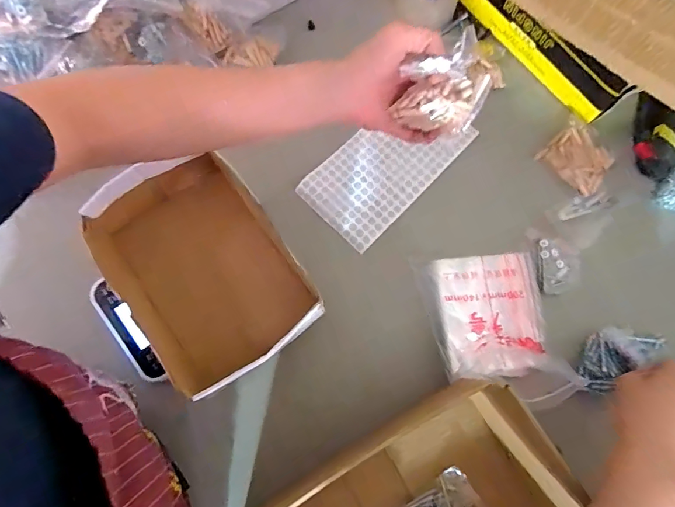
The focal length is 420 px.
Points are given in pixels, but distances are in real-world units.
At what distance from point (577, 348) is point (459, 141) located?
1.007 feet

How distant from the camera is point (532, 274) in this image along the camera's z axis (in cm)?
53.0

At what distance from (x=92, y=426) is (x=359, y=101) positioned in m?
0.33

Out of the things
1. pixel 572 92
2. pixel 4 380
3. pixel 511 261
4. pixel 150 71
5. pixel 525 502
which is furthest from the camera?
pixel 572 92

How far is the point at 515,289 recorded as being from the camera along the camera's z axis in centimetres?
52.1

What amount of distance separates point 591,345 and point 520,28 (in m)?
0.43

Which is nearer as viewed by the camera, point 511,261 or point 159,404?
point 159,404

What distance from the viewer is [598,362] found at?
49.6 cm

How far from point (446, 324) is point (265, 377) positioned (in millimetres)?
224

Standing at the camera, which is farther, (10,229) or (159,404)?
(10,229)

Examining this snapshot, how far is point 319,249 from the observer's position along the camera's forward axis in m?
0.54

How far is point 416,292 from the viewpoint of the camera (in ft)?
1.71

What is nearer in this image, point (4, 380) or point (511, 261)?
point (4, 380)

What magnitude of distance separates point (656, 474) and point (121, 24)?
0.71 meters

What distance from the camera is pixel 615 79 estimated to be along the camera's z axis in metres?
0.52

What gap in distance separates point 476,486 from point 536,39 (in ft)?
1.86

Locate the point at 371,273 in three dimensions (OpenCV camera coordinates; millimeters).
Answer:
(42, 24, 530)

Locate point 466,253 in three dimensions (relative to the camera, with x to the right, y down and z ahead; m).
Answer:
(0.163, 0.000, 0.537)

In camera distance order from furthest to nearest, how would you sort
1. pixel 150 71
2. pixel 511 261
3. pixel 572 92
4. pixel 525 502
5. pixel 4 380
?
pixel 572 92, pixel 511 261, pixel 525 502, pixel 150 71, pixel 4 380

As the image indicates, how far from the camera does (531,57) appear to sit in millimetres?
601

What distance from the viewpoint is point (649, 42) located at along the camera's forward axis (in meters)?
0.45

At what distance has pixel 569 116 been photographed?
1.921 feet

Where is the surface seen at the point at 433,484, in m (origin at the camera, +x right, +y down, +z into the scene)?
(0.105, 0.252, 0.464)
